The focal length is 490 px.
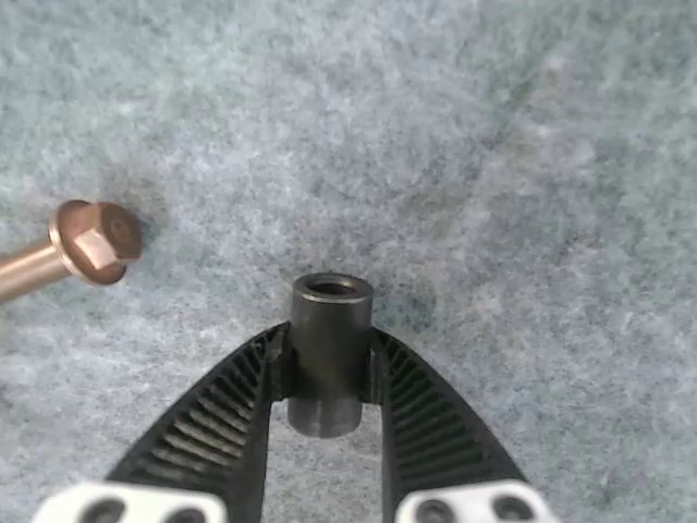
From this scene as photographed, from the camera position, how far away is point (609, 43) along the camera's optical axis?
10.7 cm

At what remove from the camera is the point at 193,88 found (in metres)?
0.111

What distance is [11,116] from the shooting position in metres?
0.112

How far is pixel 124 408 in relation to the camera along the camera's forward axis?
0.133 m

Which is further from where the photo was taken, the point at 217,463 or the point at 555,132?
the point at 555,132

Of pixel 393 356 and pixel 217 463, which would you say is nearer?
pixel 217 463

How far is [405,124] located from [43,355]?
0.360 ft

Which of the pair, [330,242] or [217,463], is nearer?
[217,463]

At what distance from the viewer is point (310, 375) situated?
111 millimetres

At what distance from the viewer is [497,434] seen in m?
0.135

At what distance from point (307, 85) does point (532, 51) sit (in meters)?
0.050

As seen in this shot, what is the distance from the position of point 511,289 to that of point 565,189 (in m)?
0.027

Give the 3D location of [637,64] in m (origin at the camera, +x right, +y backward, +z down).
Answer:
(0.062, -0.109, -0.044)

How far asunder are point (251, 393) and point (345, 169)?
55mm

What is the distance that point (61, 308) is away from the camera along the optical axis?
0.125 m

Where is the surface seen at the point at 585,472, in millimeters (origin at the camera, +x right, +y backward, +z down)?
(64, -139, 59)

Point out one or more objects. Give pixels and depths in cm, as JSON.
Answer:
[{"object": "black cylindrical sleeve", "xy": [328, 364], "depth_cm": 11.0}]

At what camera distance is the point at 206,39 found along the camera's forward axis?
108mm
